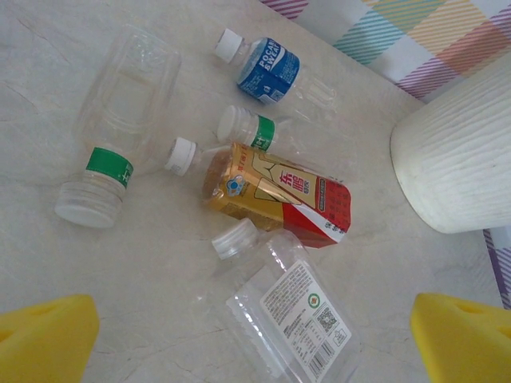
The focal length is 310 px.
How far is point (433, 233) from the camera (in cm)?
51.1
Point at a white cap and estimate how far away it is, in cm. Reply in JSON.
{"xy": [227, 45], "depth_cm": 33.6}
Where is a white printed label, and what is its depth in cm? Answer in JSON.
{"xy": [313, 329], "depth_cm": 26.2}
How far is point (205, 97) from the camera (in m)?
0.346
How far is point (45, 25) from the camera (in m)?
0.275
